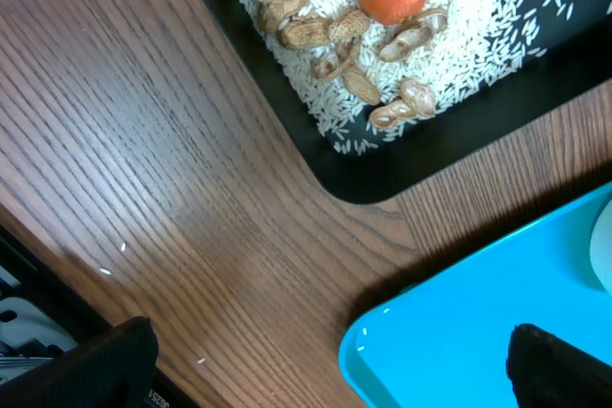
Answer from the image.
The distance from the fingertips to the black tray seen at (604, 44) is 18.5 cm.
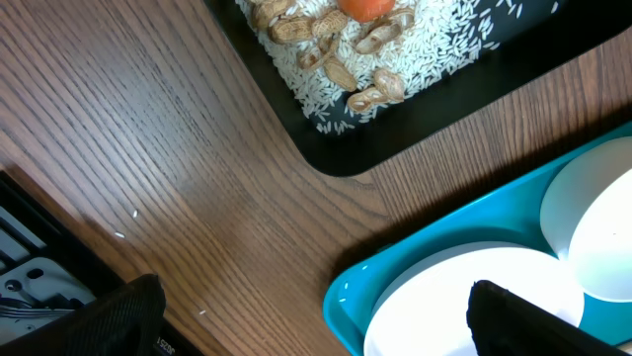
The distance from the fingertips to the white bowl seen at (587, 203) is 19.3 cm.
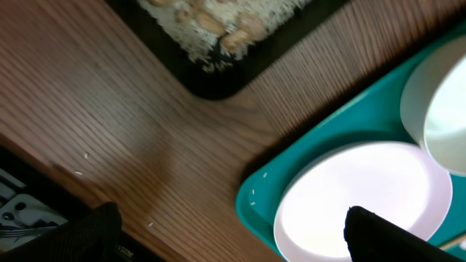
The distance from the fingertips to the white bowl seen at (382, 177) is 22.4 cm.
